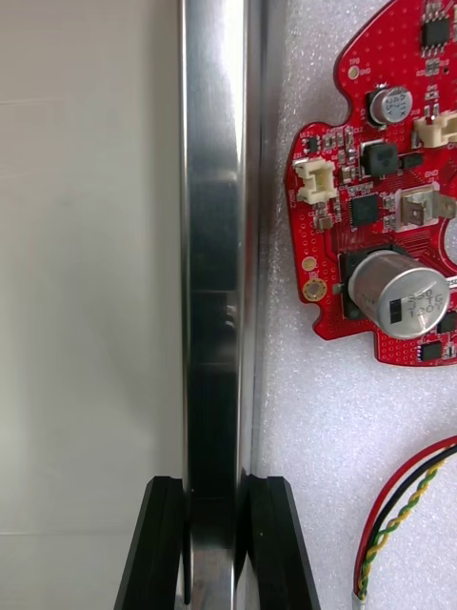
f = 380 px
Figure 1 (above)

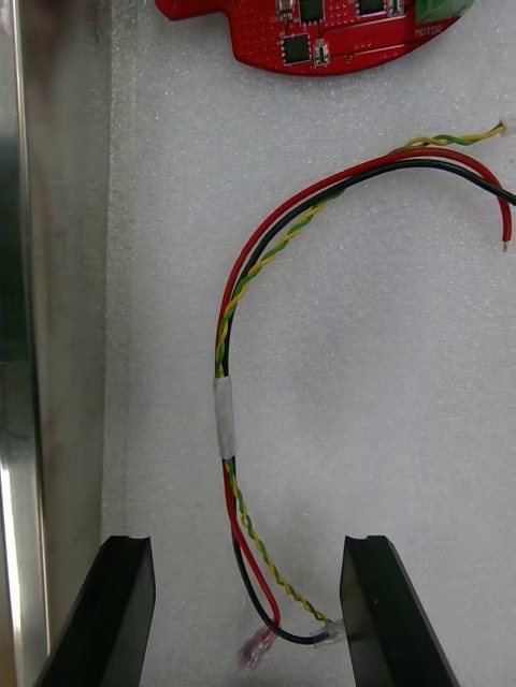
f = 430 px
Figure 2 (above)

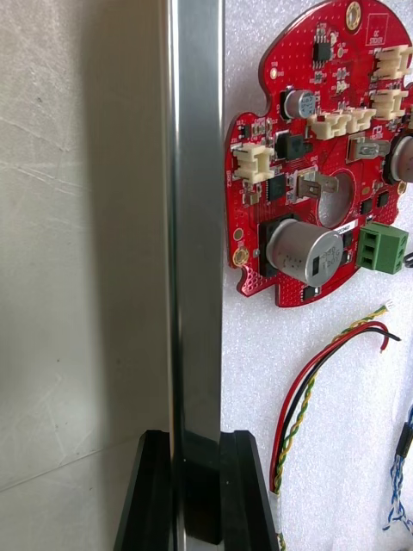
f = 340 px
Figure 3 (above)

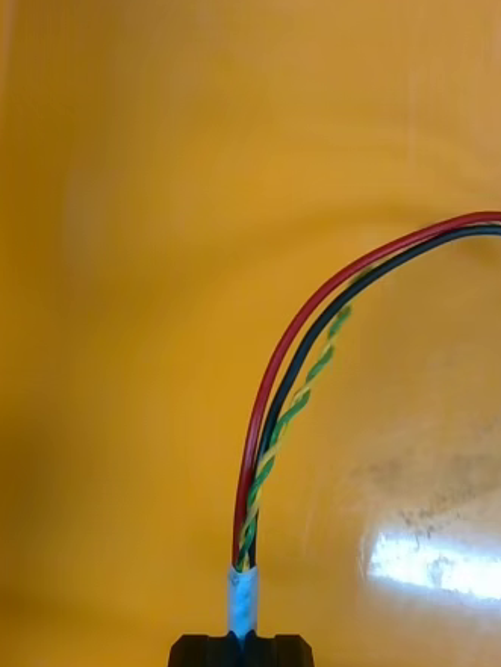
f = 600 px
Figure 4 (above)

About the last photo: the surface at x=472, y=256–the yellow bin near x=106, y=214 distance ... 79 millimetres
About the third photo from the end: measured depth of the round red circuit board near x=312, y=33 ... 97 millimetres
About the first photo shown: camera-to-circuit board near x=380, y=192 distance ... 94 millimetres
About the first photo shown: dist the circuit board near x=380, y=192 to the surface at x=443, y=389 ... 64 millimetres
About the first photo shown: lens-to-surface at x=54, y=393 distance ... 112 millimetres
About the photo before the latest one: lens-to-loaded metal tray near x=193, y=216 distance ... 70 millimetres
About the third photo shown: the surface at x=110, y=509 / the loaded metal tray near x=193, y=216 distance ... 118 millimetres
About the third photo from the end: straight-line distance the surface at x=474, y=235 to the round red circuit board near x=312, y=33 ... 64 millimetres
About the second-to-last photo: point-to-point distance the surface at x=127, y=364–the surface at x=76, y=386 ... 17 millimetres
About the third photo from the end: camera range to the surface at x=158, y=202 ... 112 millimetres
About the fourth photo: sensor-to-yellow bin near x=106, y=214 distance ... 124 millimetres
